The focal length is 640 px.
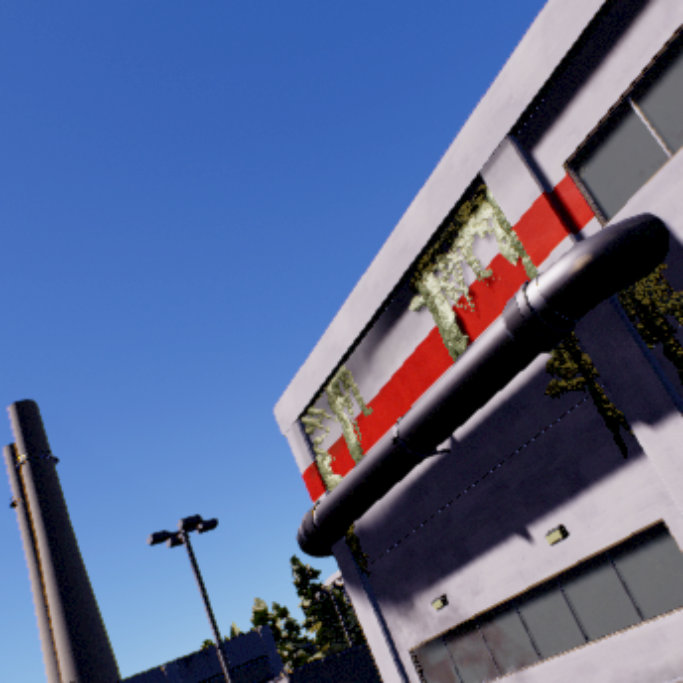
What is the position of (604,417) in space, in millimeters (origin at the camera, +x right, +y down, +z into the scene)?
(4790, 1389, 10786)

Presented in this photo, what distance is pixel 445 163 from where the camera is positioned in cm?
1369

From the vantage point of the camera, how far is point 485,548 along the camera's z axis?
1357 cm

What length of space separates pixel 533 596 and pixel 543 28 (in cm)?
1102

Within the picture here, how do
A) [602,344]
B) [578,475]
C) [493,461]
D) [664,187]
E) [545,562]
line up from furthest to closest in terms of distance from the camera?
1. [493,461]
2. [545,562]
3. [578,475]
4. [602,344]
5. [664,187]

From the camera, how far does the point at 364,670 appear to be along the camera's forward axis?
93.6ft

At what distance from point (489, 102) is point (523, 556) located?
9.22 meters

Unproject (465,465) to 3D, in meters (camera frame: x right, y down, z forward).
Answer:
(2.88, 2.85, 13.99)

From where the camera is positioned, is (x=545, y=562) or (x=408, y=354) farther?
(x=408, y=354)

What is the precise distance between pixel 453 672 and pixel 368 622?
3196mm

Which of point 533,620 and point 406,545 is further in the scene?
point 406,545

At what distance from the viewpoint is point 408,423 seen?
13675 millimetres

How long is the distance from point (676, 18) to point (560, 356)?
5680 mm

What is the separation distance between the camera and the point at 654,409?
32.0 feet

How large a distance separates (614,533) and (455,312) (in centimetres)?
581

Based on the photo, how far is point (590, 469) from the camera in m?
11.1

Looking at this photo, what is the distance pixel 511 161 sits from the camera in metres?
12.2

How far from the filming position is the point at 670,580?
991cm

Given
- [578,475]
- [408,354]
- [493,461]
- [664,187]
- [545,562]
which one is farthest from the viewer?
[408,354]

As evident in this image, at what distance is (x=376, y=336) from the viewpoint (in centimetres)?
1658

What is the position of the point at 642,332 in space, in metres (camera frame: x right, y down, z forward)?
(5.10, -0.15, 10.08)

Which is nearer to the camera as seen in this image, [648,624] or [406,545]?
[648,624]

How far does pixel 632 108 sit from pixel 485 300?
4560 mm
